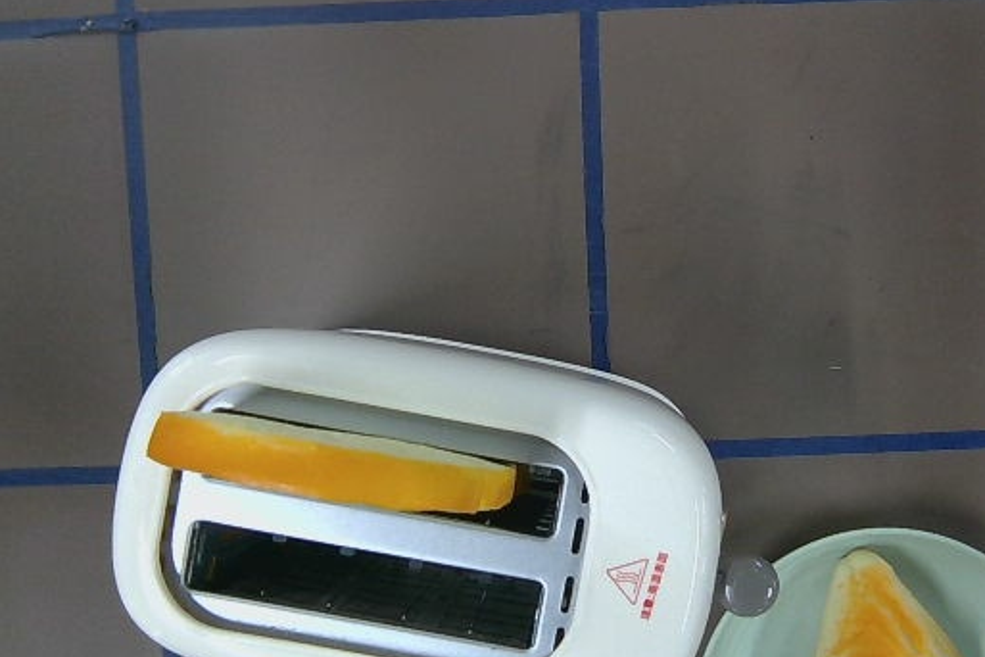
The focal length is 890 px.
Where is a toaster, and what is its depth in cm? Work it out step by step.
Pixel: (553, 611)
Endpoints: (120, 475), (718, 571)
Apparent span = √((718 - 120)² + (571 - 475)²) = 606 px
Real span ≈ 21.9 cm
Depth = focal length × real span / apparent span = 890 × 21.9 / 606 = 32.2 cm
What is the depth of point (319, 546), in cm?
35.3
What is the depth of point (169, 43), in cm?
46.9
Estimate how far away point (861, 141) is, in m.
0.472
